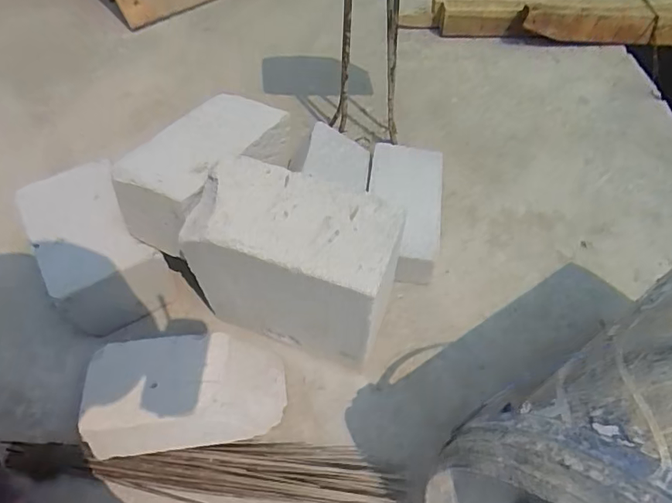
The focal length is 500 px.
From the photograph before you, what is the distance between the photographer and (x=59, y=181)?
64.9 cm

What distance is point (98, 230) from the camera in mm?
590

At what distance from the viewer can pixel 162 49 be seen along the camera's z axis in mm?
1127

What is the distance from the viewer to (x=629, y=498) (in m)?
0.245

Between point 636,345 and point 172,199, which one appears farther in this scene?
point 172,199

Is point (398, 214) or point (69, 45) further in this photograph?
point (69, 45)

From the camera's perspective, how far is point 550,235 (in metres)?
0.713

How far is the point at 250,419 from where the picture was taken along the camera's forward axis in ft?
1.668

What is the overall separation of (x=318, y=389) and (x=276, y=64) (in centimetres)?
72.8

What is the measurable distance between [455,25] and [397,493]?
87.7 centimetres

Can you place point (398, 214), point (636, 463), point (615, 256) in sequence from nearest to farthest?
point (636, 463), point (398, 214), point (615, 256)

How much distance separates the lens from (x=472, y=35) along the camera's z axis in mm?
1015

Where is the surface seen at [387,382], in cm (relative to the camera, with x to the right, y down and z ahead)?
(6.0, 15.5, 59.2)

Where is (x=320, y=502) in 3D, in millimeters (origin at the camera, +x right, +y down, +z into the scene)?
(-16, 253, 507)

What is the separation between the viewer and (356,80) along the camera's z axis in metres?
0.920

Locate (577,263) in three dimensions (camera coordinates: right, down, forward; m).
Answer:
(0.331, 0.017, 0.692)

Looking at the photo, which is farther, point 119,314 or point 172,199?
point 119,314

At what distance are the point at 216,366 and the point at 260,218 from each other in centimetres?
17.4

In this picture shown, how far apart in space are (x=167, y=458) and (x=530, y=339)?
0.434m

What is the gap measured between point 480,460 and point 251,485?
28.4cm

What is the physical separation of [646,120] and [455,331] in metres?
0.535

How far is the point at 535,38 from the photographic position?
0.987 meters

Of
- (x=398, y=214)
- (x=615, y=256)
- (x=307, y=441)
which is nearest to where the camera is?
(x=398, y=214)
